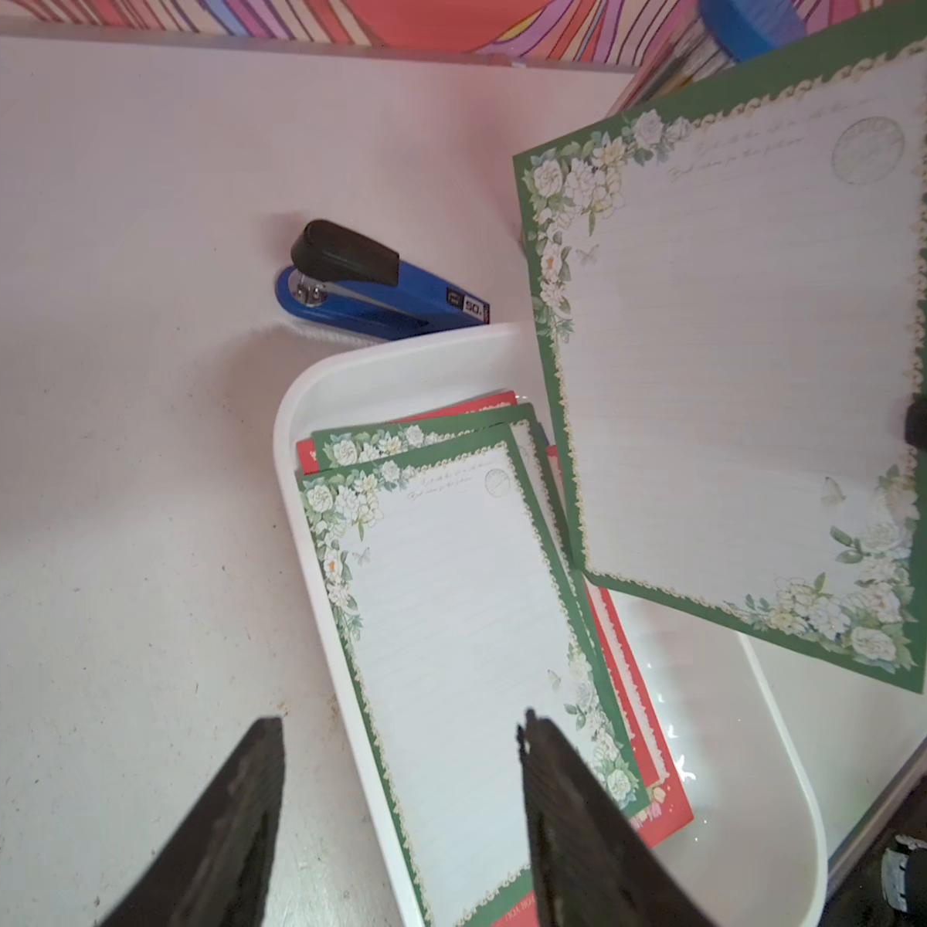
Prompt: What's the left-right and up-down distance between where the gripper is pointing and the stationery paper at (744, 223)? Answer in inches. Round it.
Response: 6 inches to the right, 3 inches up.

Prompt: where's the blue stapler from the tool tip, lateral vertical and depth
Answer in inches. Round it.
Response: 1 inch to the left, 1 inch up, 11 inches forward.

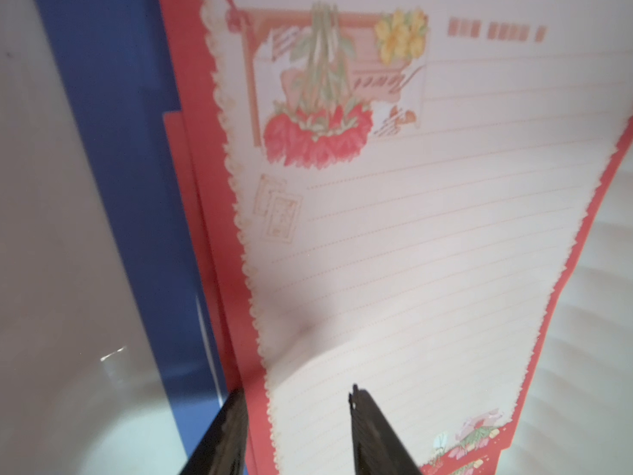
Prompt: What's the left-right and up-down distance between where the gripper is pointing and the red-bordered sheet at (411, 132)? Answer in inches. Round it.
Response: 1 inch to the right, 3 inches up.

